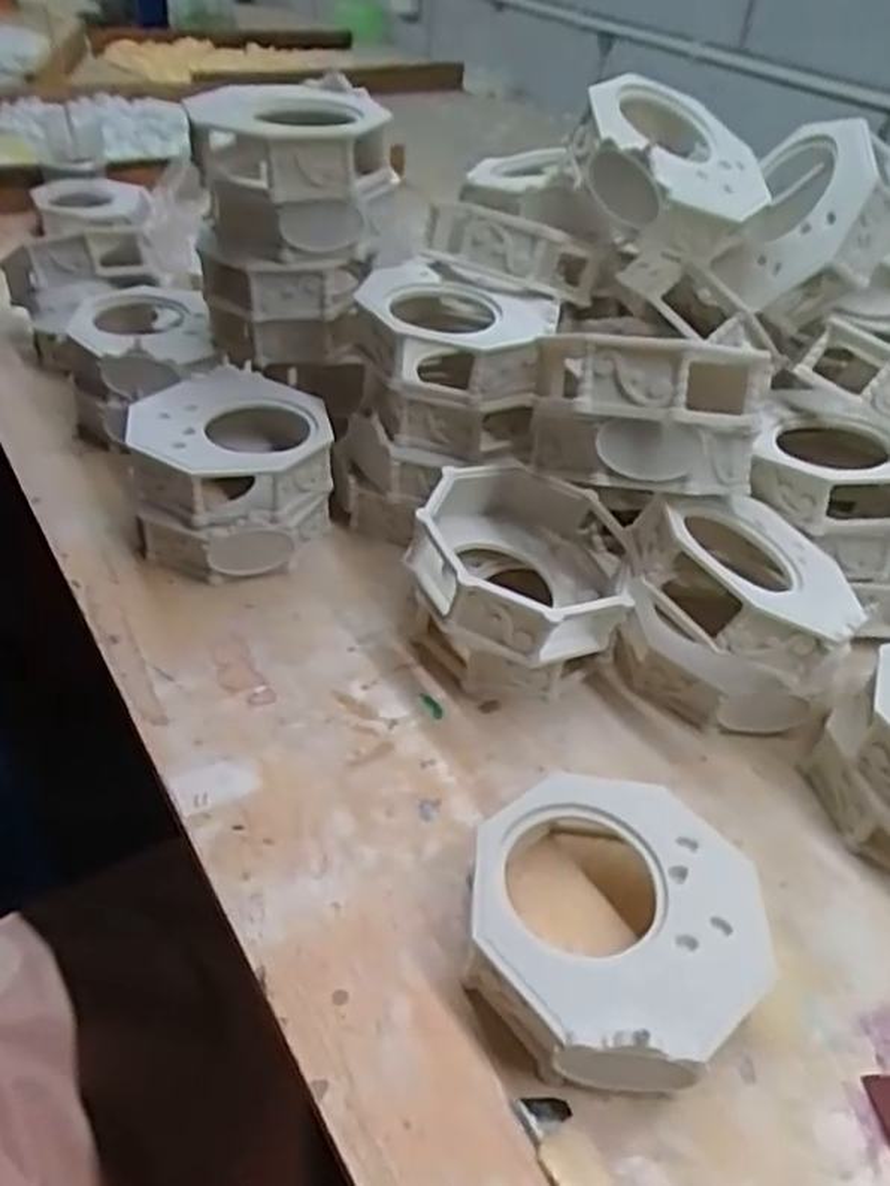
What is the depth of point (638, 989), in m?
0.32
